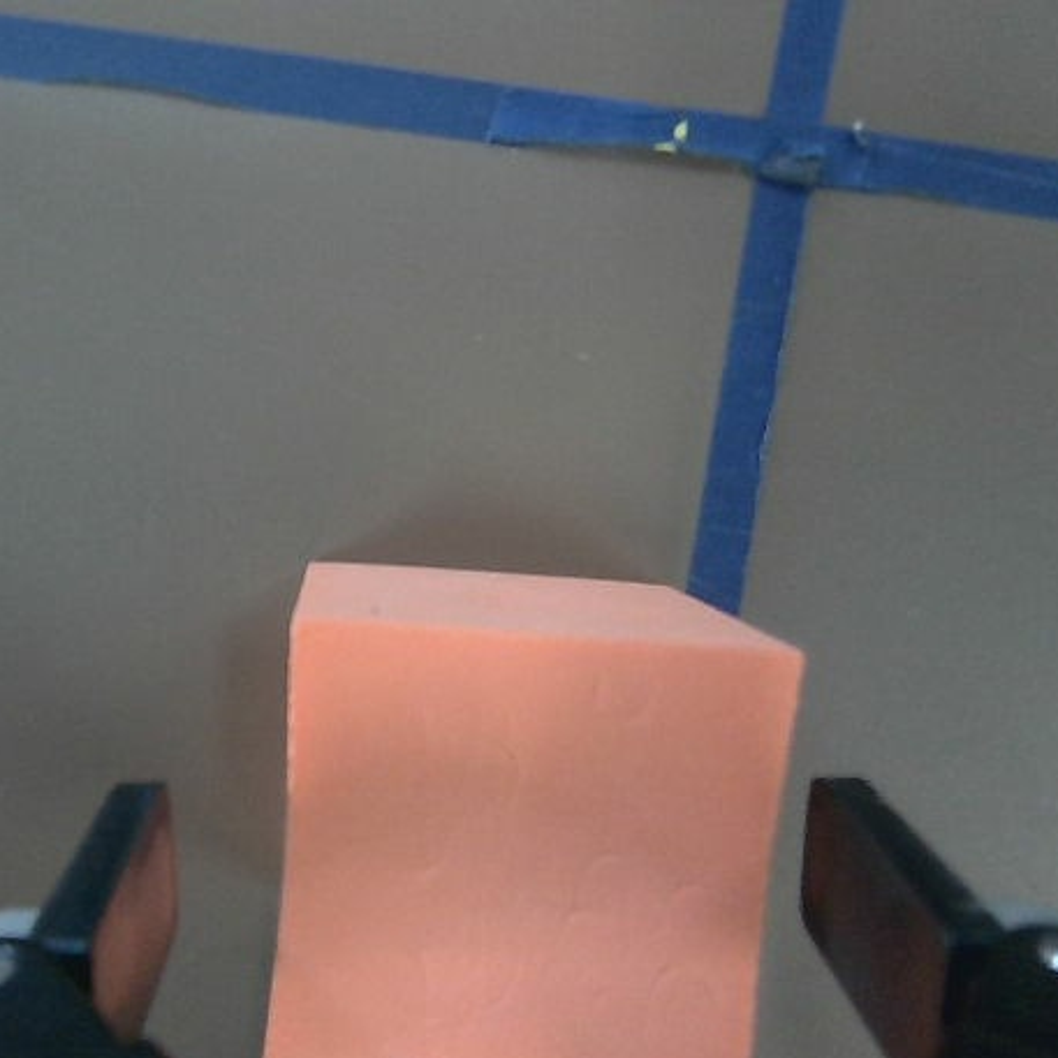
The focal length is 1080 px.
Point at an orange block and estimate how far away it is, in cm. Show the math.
Position in the image: (540, 762)
Edge pixels: (288, 830), (767, 861)
Span in the image = √((767 − 288)² + (861 − 830)²) = 480 px
Physical span ≈ 5.8 cm
Depth = focal length × physical span / span in the image = 1080 × 5.8 / 480 = 13.1 cm
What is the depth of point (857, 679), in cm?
19.2
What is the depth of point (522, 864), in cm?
13.1
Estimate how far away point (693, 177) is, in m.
0.181
